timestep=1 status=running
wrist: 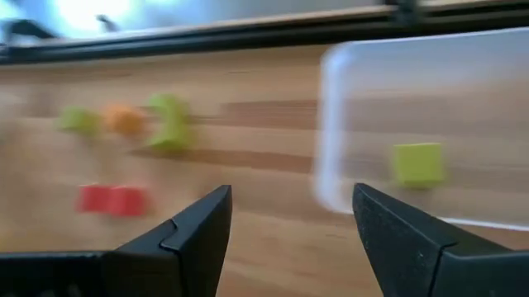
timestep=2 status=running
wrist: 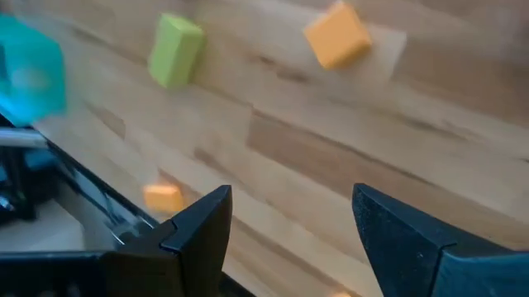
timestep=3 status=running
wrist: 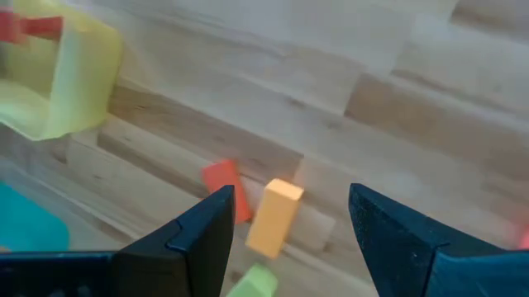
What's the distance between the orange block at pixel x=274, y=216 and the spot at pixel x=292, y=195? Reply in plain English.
It's about 2.3 cm.

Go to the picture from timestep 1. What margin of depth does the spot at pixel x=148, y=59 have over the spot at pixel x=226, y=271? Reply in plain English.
11.5 cm farther.

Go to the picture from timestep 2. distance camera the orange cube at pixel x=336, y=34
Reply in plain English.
Roughly 17.1 cm.

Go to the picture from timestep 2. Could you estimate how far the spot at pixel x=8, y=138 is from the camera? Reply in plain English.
Approximately 49.4 cm.

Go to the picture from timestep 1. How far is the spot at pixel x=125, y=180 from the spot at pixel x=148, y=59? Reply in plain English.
They're about 16.8 cm apart.

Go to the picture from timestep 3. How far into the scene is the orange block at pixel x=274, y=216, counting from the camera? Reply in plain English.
Roughly 22.8 cm.

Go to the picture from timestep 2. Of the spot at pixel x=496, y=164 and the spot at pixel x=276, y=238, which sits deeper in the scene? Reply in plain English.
The spot at pixel x=276, y=238 is more distant.

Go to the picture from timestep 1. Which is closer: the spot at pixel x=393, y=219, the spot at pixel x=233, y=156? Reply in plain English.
It looks like the spot at pixel x=393, y=219 is nearer.

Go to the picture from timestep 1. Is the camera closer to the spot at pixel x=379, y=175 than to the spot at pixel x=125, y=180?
yes

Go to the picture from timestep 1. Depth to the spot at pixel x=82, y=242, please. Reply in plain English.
About 31.4 cm from the camera.

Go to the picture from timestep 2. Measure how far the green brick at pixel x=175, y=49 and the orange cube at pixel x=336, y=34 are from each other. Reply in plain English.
About 14.9 cm apart.

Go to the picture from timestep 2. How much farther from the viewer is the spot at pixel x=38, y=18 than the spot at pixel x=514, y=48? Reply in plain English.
24.5 cm, approximately.

